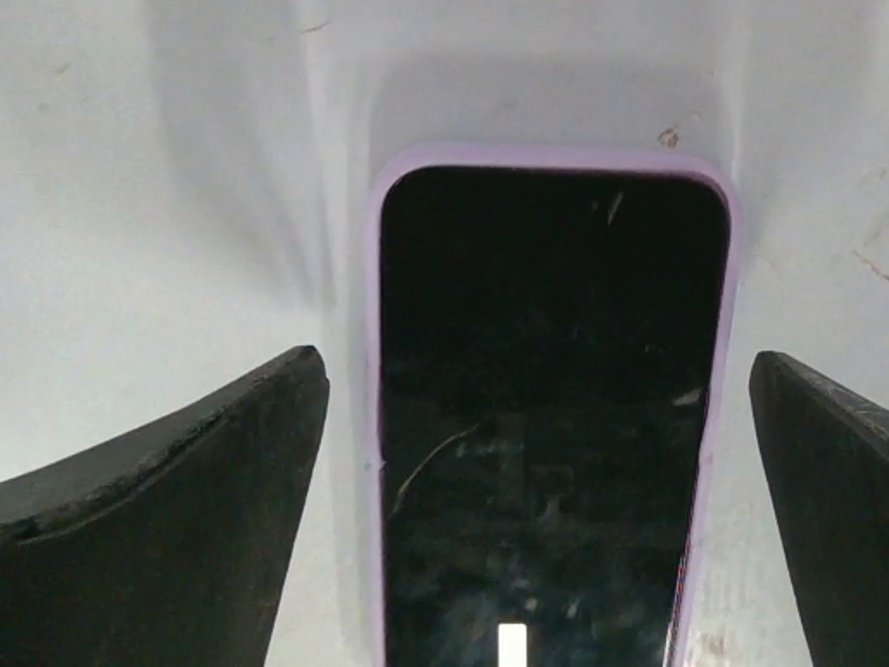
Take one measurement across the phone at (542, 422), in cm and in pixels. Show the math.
True size ≈ 7.4 cm
Edges: (373, 419), (705, 426)
Size in pixels = √((705 - 373)² + (426 - 419)²) = 332 px
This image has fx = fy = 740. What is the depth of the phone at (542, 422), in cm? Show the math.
Distance from the camera = focal length × true size / size in pixels = 740 × 7.4 / 332 = 16.5 cm
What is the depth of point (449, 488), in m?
0.164
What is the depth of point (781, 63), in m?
0.150
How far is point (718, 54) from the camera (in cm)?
14.9
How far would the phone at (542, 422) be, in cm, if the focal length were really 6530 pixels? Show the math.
Distance from the camera = focal length × true size / size in pixels = 6530 × 7.4 / 332 = 145.5 cm
